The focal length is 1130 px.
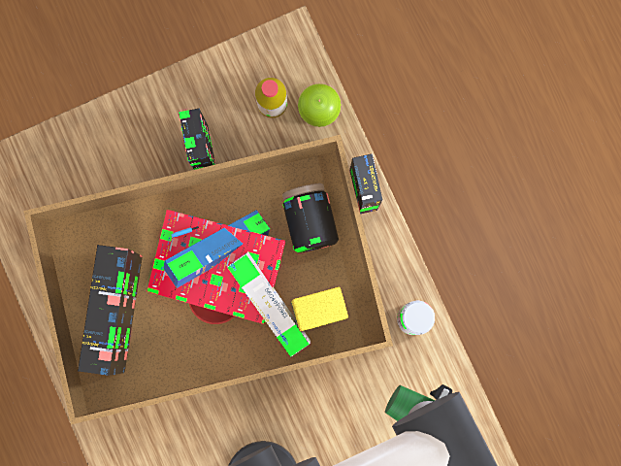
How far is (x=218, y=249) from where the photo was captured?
6.954 ft

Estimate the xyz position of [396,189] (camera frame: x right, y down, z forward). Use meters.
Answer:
(0.235, -0.118, 3.101)

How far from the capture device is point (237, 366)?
2.175 meters

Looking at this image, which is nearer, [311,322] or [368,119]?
[311,322]

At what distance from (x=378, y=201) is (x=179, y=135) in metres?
0.436

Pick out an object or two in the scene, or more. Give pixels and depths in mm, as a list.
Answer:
- jar (415,317): 2068 mm

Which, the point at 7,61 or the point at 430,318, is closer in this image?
the point at 430,318

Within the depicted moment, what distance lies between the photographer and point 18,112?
10.247 ft

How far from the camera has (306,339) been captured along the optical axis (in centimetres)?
210.3

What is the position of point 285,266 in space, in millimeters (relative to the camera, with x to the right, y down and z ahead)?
(-48, 65, 2193)

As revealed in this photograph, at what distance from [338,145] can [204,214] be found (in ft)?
1.002

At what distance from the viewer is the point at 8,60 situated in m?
3.137

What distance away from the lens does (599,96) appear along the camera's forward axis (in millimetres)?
3125

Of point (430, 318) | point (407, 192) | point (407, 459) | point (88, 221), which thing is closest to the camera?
point (407, 459)

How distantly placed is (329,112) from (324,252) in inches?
10.67

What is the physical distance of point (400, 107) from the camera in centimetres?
312.3

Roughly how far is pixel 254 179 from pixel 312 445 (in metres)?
0.524

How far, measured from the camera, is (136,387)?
2.172 m
